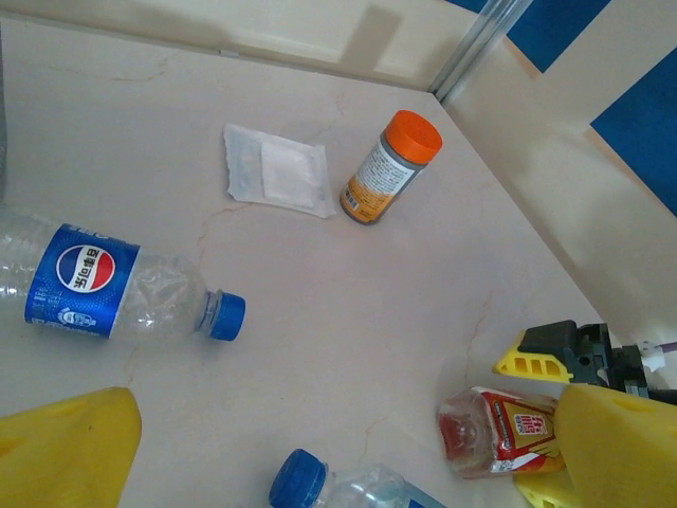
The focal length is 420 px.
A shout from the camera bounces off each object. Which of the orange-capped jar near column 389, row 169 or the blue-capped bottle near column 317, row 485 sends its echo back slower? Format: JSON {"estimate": "the orange-capped jar"}
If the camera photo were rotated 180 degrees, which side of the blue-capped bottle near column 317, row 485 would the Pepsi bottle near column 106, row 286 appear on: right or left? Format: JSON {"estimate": "right"}
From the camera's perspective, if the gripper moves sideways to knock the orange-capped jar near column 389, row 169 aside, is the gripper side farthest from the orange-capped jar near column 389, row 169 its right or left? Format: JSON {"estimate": "left"}
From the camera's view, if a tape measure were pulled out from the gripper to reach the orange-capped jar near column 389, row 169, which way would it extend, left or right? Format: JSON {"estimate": "right"}
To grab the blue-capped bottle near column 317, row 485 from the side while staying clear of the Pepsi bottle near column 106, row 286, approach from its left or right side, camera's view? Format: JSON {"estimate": "right"}
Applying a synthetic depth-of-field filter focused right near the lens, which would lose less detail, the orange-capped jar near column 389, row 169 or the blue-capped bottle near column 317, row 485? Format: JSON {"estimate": "the blue-capped bottle"}
